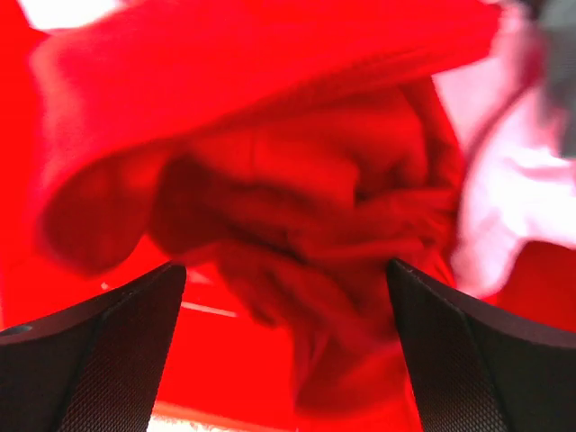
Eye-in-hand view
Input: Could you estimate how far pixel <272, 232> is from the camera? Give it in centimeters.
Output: Depth: 12.1 centimeters.
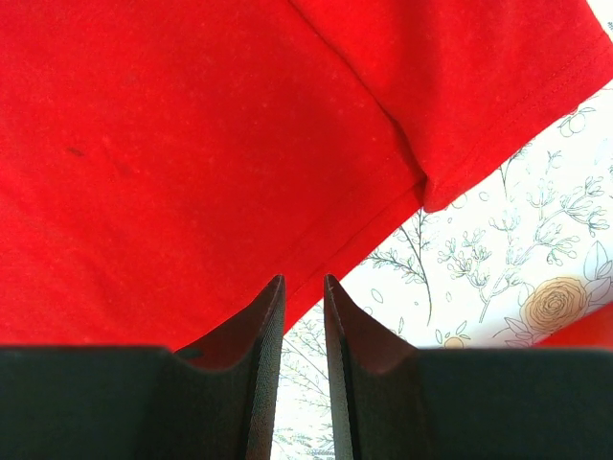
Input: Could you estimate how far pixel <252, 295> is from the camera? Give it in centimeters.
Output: Depth: 21.6 centimeters.
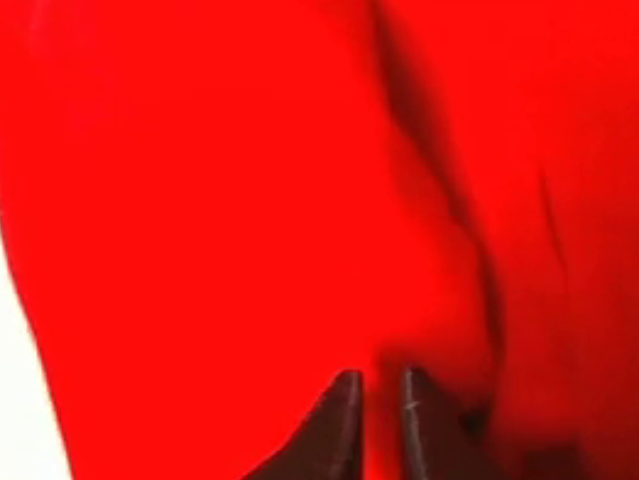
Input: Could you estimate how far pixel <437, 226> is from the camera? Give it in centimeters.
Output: Depth: 13.9 centimeters.
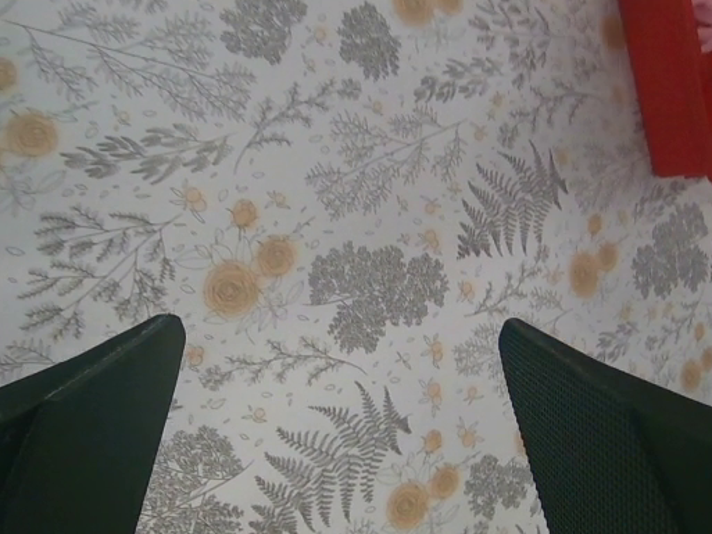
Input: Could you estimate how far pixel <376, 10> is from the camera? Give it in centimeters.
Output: Depth: 44.7 centimeters.
